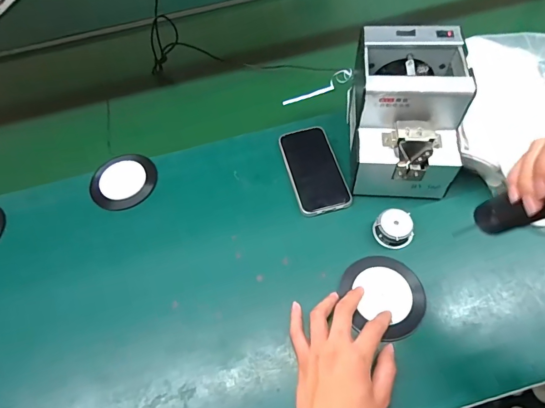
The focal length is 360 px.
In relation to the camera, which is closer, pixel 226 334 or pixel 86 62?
pixel 226 334

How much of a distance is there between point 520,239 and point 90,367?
0.543m

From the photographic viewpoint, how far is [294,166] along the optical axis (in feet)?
1.775

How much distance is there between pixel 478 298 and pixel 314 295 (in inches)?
7.66

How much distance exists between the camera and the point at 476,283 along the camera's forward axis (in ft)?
1.453

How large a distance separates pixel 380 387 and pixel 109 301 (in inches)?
13.20

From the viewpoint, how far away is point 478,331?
1.369 ft

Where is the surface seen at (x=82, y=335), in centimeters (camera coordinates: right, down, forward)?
(-22.6, 15.6, 43.3)

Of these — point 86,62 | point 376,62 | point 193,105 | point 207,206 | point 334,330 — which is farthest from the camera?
point 86,62

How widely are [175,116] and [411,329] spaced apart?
51.1 centimetres

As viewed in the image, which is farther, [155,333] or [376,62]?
[376,62]

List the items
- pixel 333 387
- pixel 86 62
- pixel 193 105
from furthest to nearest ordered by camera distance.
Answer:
pixel 86 62, pixel 193 105, pixel 333 387

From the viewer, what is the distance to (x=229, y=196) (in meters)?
0.537

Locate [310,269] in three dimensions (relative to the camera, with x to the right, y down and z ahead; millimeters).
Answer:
(49, 84, 470)

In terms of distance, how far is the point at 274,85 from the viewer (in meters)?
0.654

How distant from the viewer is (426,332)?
423mm

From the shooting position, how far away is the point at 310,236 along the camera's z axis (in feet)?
1.611

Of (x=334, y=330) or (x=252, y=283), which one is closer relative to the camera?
(x=334, y=330)

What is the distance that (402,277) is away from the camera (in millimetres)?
445

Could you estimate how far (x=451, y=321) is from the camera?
426 millimetres

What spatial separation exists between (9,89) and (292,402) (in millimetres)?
961

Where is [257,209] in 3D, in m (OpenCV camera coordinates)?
(-0.021, 0.007, 0.521)

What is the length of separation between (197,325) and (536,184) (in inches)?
14.66
